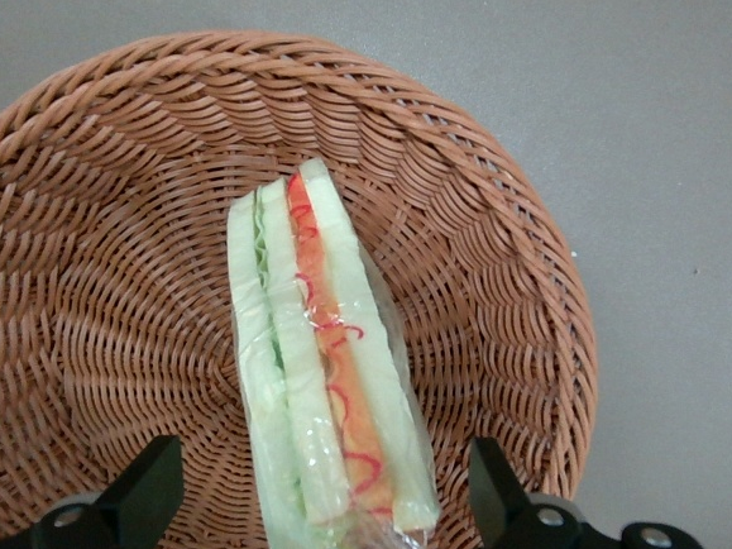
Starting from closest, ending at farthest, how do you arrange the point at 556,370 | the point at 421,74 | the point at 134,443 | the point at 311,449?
the point at 311,449, the point at 556,370, the point at 421,74, the point at 134,443

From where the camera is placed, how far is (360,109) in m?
0.186

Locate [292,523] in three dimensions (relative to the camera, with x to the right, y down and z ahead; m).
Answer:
(-0.020, 0.067, 0.131)

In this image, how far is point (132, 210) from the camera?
0.762 feet

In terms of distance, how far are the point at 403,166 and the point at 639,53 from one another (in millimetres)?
125

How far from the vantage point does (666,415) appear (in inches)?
10.14

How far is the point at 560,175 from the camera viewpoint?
237 mm

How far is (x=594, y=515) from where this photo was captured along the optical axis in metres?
0.269

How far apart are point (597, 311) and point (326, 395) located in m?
0.167

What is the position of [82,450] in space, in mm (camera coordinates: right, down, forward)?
(-150, 94, 256)

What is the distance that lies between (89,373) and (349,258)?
6.51 inches

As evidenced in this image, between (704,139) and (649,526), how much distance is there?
0.206 meters

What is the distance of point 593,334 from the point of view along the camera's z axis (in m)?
0.193

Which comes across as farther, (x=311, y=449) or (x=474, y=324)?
(x=474, y=324)

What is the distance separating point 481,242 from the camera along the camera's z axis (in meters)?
0.208

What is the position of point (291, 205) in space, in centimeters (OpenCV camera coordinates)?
(-2.9, -2.7, 19.4)

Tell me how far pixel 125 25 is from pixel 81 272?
4.68 inches

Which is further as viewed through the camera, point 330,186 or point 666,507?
point 666,507

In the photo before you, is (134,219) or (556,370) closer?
(556,370)

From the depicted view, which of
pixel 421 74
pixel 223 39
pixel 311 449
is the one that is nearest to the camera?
pixel 311 449

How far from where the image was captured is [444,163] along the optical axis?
190 mm

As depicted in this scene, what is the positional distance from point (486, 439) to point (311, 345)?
0.059 metres

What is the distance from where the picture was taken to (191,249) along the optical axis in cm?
23.6
